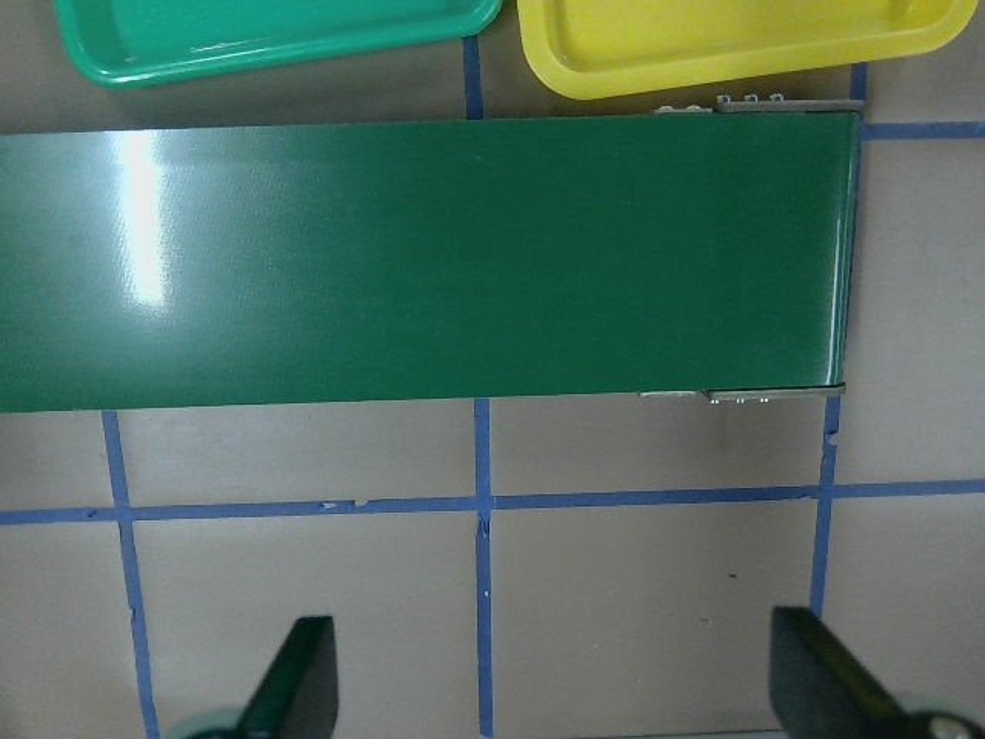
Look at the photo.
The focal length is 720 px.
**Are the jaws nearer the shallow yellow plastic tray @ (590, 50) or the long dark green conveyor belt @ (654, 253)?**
The long dark green conveyor belt.

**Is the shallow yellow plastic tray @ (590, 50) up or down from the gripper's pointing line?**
Up.

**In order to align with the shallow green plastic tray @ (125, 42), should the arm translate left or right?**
Left.

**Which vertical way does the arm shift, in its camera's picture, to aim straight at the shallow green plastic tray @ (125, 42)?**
Up.

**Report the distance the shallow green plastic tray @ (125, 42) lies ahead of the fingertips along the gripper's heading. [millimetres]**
Around 286 mm.

